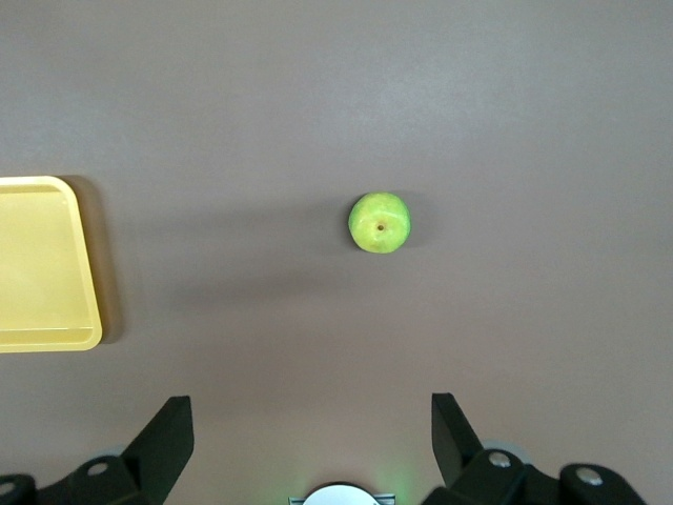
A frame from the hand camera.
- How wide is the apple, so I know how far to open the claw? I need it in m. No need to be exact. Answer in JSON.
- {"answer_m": 0.08}
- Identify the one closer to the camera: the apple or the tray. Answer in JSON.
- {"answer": "apple"}
